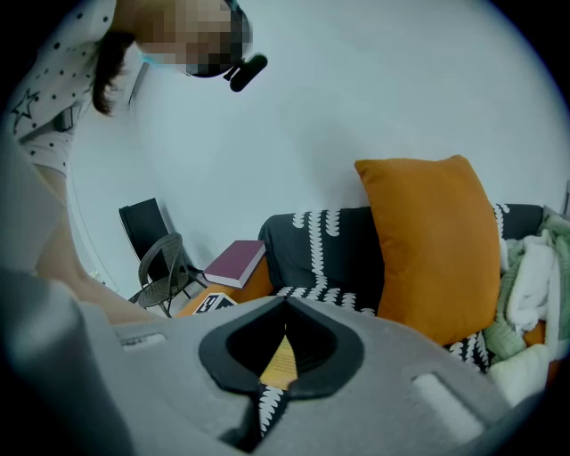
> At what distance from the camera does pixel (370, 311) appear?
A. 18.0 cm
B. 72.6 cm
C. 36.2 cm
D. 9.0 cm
C.
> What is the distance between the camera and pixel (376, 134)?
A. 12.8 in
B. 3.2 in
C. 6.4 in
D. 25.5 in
A.
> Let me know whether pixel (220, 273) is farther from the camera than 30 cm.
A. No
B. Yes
B.
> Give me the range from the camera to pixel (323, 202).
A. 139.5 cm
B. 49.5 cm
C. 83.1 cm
B.
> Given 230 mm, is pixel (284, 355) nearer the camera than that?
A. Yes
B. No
B.
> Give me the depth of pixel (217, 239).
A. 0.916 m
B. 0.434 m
A.
